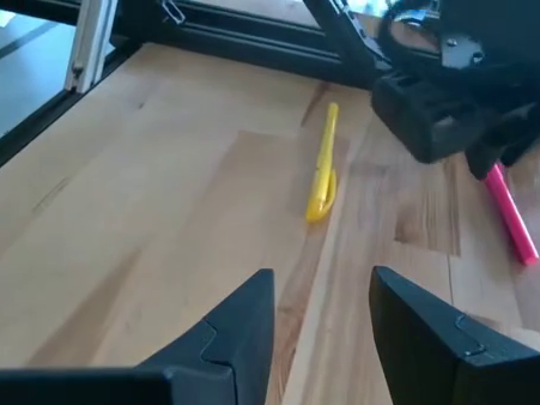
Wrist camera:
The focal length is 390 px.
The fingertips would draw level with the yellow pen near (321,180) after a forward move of 17 cm.
